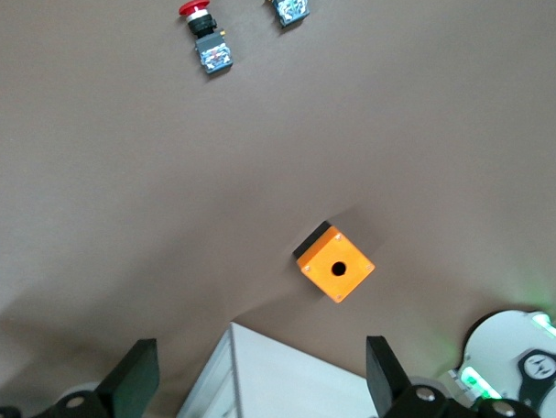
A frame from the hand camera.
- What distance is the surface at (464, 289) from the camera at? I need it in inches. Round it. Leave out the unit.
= 23
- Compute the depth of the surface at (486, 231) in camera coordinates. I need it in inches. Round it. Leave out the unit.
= 22
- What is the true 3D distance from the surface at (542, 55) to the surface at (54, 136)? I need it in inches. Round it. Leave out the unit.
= 27
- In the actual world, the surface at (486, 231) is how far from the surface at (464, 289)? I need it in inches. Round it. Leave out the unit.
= 4
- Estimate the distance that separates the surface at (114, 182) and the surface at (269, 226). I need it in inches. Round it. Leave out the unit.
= 8
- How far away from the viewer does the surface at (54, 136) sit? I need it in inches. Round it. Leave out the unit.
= 17
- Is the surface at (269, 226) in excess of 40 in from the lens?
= nope
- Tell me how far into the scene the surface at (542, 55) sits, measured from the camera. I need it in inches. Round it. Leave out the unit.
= 20
